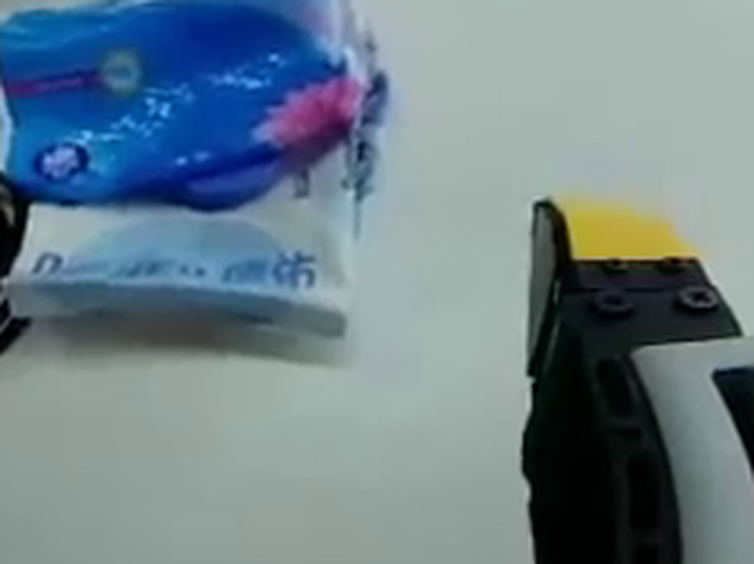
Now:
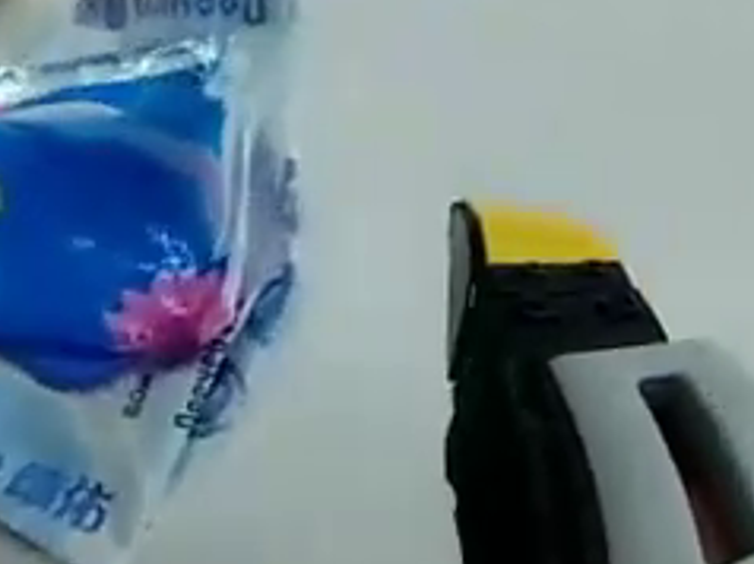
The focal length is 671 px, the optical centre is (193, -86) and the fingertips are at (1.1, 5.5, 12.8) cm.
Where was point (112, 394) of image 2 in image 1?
[275, 194]
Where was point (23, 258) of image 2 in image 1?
[173, 109]
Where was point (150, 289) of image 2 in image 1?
[290, 100]
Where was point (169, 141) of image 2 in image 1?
out of view
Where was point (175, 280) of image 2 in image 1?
[311, 86]
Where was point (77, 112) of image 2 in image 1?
out of view
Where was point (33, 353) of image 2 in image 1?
[194, 183]
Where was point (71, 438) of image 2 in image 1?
[256, 233]
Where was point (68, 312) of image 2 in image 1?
[222, 134]
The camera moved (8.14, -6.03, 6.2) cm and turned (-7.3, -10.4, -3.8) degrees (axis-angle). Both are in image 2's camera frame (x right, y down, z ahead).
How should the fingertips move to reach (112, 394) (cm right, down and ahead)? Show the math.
Same point in image 1: (275, 194)
Lens distortion: too large to triangulate
Estimated depth ≈ 14.4 cm
Right of the camera ≈ -2.2 cm
Down from the camera ≈ 12.8 cm
Offset = (right, down, depth) - fingertips = (-2.2, 12.8, 14.4) - (1.1, 5.5, 12.8) = (-3.3, 7.3, 1.6) cm
Between the fingers? no
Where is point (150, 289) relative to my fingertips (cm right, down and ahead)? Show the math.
Same point in image 1: (290, 100)
Lens distortion: too large to triangulate
Estimated depth ≈ 15.7 cm
Right of the camera ≈ -1.1 cm
Down from the camera ≈ 9.9 cm
Offset = (right, down, depth) - fingertips = (-1.1, 9.9, 15.7) - (1.1, 5.5, 12.8) = (-2.2, 4.4, 2.9) cm
Between the fingers? no
